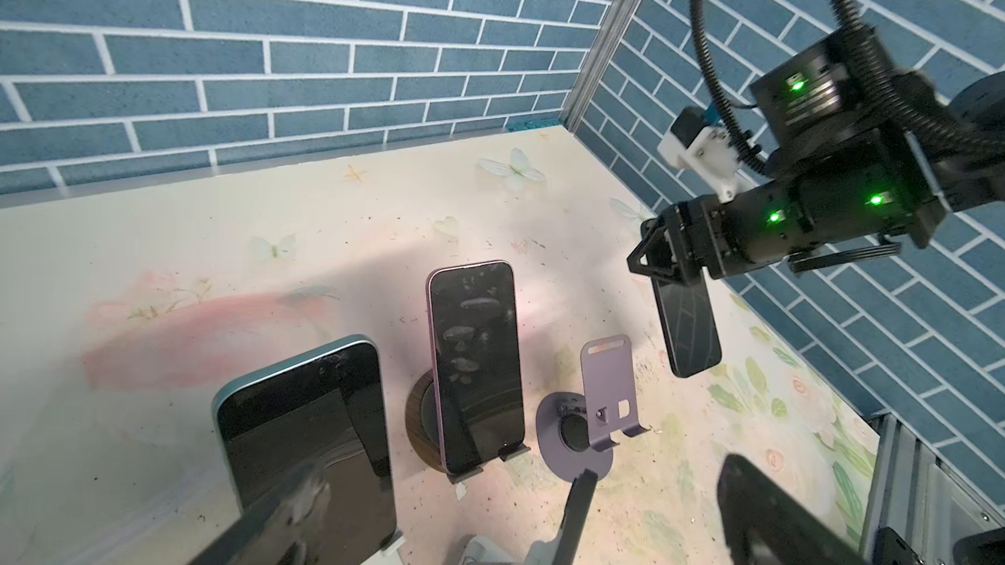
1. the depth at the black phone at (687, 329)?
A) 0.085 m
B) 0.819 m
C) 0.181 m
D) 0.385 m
D) 0.385 m
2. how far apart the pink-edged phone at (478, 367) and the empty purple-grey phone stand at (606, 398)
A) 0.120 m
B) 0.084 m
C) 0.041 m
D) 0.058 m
A) 0.120 m
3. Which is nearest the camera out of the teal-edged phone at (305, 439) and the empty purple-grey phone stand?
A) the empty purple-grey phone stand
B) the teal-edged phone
B) the teal-edged phone
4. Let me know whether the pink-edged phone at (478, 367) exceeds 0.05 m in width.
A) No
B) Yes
B) Yes
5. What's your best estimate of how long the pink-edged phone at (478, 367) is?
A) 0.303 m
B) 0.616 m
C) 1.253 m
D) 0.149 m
D) 0.149 m
